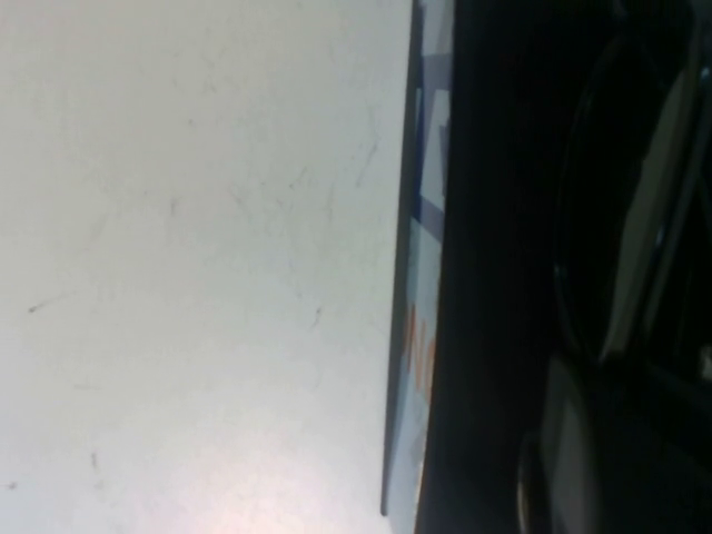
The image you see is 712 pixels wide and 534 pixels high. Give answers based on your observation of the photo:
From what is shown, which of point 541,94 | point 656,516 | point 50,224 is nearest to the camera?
point 656,516

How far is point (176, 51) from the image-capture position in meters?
0.163

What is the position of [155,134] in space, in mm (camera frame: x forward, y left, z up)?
(167, 48, 35)

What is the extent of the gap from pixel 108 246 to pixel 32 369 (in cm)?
4.0

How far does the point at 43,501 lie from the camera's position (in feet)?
0.626

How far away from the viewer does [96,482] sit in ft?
0.626

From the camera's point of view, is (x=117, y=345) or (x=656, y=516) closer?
(x=656, y=516)

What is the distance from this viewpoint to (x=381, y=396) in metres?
0.194

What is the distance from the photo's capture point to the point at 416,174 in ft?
0.555

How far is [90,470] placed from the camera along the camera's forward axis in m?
0.190

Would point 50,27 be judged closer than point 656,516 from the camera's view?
No

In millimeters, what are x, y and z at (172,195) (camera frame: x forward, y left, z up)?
(172, 44, 20)

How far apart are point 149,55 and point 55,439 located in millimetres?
107

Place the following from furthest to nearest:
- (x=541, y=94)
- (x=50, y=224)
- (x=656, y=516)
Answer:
(x=50, y=224)
(x=541, y=94)
(x=656, y=516)

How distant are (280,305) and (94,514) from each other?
82 mm

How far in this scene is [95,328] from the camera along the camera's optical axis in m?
0.179

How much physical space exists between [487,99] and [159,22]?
0.263 feet

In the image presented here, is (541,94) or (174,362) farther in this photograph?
(174,362)

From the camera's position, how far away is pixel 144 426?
188 millimetres

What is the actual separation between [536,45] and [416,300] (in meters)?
0.066

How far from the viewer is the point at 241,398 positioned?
0.189 m

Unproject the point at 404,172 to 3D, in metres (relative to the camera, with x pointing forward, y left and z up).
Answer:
(0.176, -0.015, 0.027)

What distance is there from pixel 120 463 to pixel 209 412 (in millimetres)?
29
